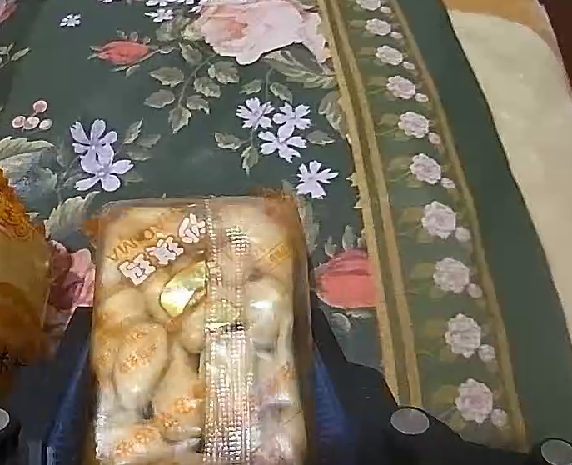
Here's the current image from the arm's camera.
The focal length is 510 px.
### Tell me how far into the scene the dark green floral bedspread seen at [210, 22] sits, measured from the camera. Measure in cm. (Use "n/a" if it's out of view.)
19.8 cm

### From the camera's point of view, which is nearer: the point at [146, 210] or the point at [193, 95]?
the point at [146, 210]

